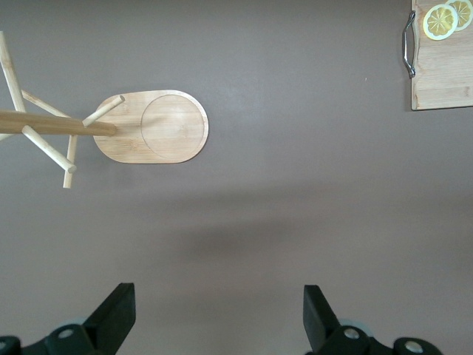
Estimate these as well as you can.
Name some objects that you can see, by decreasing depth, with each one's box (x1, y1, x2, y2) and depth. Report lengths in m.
1. wooden mug tree: [0, 32, 208, 188]; 0.535 m
2. wooden tray with handle: [403, 0, 473, 110]; 0.524 m
3. yellow lemon slice: [423, 4, 458, 41]; 0.509 m

